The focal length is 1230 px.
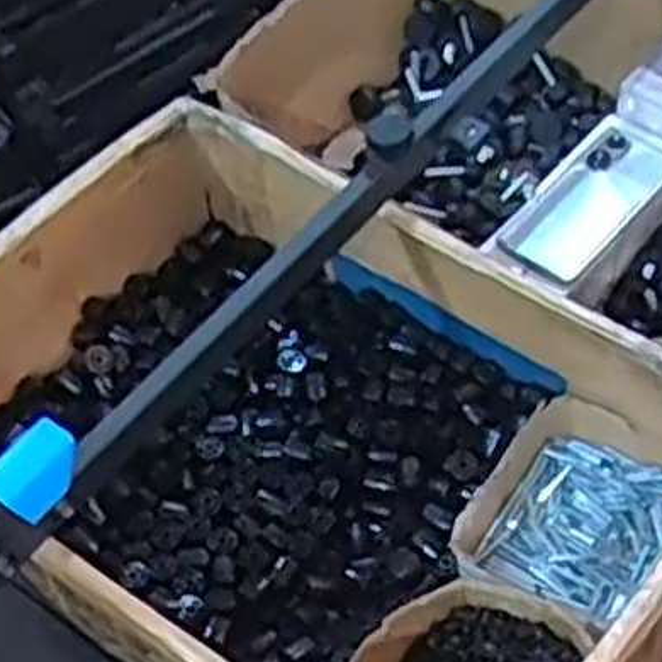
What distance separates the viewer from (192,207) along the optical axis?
1064 millimetres

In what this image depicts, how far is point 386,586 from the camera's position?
2.828ft

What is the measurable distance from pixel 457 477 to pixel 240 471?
0.538 ft

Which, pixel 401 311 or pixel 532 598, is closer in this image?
pixel 532 598

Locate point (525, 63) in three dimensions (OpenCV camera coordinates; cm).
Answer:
(18.5, -25.0, 119.3)

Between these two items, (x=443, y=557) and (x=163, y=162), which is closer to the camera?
(x=443, y=557)

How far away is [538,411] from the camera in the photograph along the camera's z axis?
889 millimetres

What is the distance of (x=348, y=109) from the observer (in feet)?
4.013

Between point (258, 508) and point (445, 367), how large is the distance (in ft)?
0.589

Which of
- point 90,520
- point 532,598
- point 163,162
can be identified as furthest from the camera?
point 163,162

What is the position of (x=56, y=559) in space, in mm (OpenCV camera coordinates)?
(-163, 138, 745)

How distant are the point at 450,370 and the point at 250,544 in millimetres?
204

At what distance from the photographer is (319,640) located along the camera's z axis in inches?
33.20

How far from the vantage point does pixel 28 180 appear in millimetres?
1868

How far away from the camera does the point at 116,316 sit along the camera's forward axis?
3.329 ft

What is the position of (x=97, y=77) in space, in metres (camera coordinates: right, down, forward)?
(-0.351, -0.380, 1.987)

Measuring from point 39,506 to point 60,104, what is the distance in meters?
1.417

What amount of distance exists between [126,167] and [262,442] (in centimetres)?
23.4

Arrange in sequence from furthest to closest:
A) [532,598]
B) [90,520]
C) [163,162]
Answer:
[163,162]
[90,520]
[532,598]

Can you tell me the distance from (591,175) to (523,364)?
0.649 feet

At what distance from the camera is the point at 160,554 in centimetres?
89.0

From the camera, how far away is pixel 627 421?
868 millimetres

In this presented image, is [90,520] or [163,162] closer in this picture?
[90,520]
